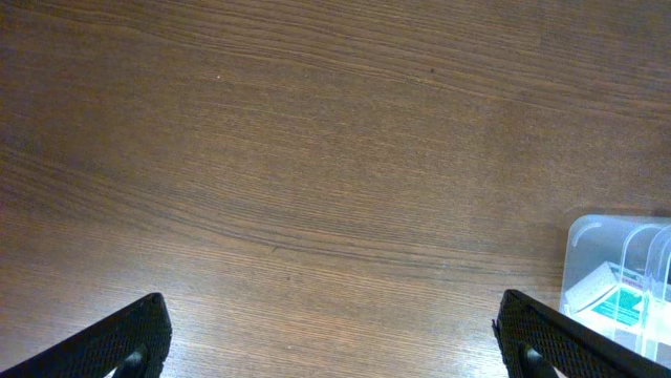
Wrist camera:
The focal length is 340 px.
**Question:** if the hand moves 20 cm straight ahead, does it still fall short of the container at pixel (x=615, y=298)
(Y/N)
**Answer:** N

**Question:** Find the left/right offset of the container at pixel (x=615, y=298) relative to the tips of the gripper.
**Answer:** 23.0 cm to the right

